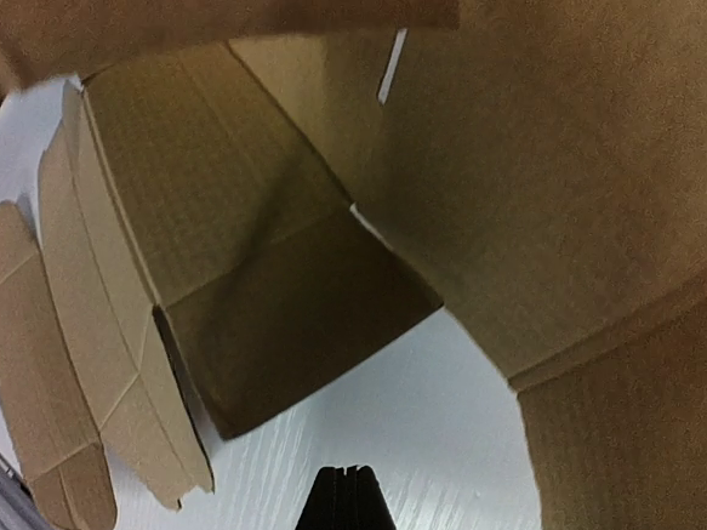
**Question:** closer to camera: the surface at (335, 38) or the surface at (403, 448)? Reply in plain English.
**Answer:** The surface at (335, 38) is in front.

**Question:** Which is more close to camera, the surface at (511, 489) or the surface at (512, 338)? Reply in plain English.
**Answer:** The surface at (512, 338) is closer to the camera.

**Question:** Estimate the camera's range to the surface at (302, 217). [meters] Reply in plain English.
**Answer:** It's roughly 0.109 metres from the lens.

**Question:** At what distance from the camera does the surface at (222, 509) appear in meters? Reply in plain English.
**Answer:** Somewhere near 0.139 metres.

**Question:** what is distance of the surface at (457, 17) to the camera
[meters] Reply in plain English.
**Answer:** 0.061 metres from the camera.

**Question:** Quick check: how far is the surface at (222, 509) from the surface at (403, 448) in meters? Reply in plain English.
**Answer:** It's about 0.079 metres.

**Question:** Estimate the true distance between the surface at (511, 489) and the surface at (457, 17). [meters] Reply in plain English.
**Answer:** Somewhere around 0.128 metres.

